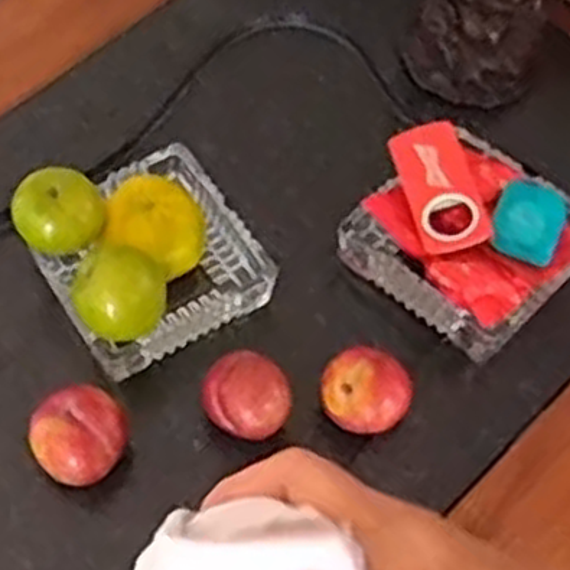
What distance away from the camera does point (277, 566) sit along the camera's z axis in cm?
30.0

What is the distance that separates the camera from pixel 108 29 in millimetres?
727

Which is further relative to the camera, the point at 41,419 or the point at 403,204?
the point at 403,204

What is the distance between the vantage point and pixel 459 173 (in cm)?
64.4

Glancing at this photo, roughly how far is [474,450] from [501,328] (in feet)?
0.242

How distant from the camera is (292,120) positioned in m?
0.730

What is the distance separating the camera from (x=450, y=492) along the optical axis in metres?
0.602

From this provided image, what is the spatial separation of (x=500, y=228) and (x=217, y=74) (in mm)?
236

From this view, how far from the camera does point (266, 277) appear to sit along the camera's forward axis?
63.5 centimetres

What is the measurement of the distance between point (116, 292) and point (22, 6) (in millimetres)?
281

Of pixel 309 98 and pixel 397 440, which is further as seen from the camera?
pixel 309 98

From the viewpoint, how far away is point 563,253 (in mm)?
633

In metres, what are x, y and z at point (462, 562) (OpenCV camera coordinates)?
(0.052, 0.082, 0.309)

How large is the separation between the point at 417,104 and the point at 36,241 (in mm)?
292

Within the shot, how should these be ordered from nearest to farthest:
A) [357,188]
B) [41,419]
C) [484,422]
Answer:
[41,419]
[484,422]
[357,188]

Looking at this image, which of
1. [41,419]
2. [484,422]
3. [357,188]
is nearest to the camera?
[41,419]

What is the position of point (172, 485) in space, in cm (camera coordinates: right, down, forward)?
(-6.5, 11.5, 58.9)

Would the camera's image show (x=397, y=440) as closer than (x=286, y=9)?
Yes

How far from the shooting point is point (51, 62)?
0.714 m

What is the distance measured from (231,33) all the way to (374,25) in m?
0.104

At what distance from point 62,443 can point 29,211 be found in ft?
0.446

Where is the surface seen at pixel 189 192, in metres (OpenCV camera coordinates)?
(-0.061, -0.059, 0.663)

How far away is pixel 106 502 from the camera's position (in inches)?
23.07
